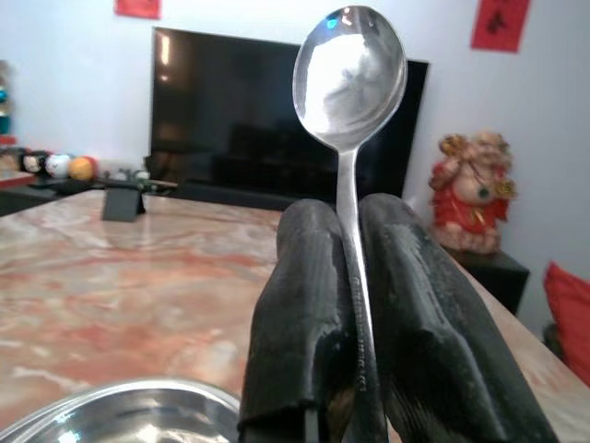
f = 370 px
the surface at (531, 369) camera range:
41.6 cm
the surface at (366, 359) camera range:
7.0 cm
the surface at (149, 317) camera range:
41.3 cm
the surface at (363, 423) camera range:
7.1 cm
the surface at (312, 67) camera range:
12.7 cm
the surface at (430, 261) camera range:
6.7 cm
